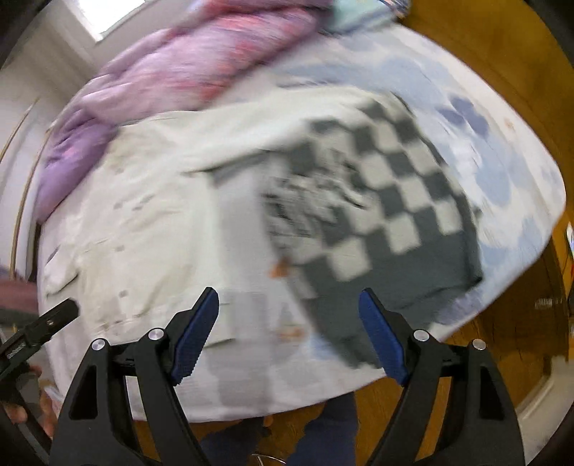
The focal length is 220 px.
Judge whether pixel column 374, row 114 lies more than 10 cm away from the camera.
yes
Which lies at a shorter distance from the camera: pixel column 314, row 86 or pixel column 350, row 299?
pixel column 350, row 299
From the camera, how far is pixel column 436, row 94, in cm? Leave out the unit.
38.8
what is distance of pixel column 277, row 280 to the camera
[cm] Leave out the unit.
35.9
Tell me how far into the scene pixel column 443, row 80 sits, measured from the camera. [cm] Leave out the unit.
39.1
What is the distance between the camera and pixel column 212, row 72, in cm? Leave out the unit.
47.7
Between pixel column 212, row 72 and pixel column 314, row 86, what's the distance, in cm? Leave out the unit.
29.2
